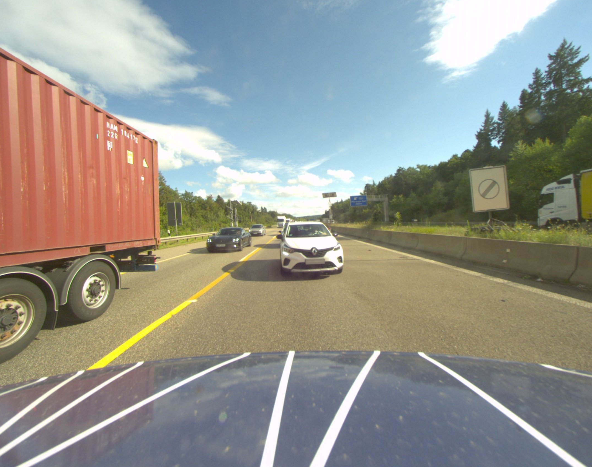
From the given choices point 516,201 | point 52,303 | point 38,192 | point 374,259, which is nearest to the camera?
point 38,192

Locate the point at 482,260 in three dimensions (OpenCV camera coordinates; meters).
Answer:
(6.33, 0.89, 8.70)

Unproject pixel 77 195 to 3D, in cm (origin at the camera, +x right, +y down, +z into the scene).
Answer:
(-344, -60, 390)

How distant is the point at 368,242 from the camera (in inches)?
743

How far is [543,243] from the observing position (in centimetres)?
697

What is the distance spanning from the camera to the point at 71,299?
3825mm

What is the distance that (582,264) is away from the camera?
5.54 m

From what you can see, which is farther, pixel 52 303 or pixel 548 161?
pixel 548 161

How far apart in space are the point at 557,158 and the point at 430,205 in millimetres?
31011

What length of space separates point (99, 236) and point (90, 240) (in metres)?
0.21

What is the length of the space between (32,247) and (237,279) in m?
4.94

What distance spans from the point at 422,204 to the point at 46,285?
63.4m

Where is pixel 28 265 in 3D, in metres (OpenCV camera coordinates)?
(-3.43, 0.41, 3.20)

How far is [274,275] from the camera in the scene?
820 cm

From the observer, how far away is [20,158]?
309 centimetres

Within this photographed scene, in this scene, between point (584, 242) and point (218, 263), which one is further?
point (218, 263)

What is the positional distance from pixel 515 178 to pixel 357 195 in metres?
42.7

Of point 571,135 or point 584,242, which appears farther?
point 571,135

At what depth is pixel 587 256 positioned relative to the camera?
5454mm

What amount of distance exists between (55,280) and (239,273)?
5294mm

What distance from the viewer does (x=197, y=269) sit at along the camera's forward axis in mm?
9678

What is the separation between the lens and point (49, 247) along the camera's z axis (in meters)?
3.47

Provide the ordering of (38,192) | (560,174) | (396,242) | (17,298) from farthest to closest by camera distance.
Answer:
1. (560,174)
2. (396,242)
3. (38,192)
4. (17,298)
